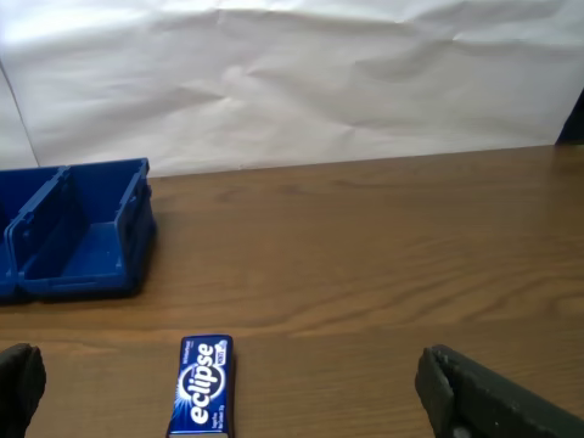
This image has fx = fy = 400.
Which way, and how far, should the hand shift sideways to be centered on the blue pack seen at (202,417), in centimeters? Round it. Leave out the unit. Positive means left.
2
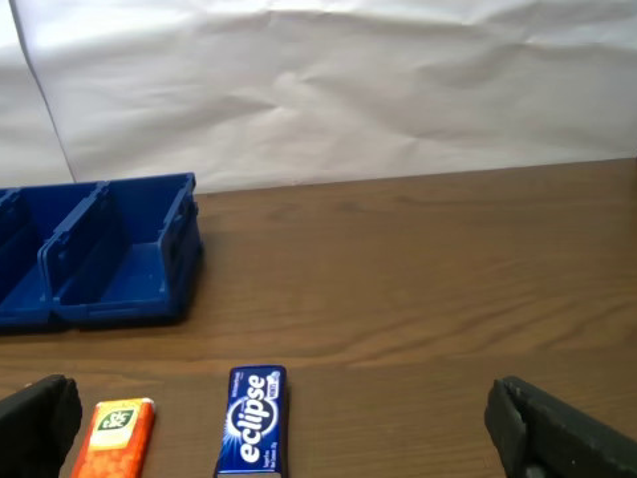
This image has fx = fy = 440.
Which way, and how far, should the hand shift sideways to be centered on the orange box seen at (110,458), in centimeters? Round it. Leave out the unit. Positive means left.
11
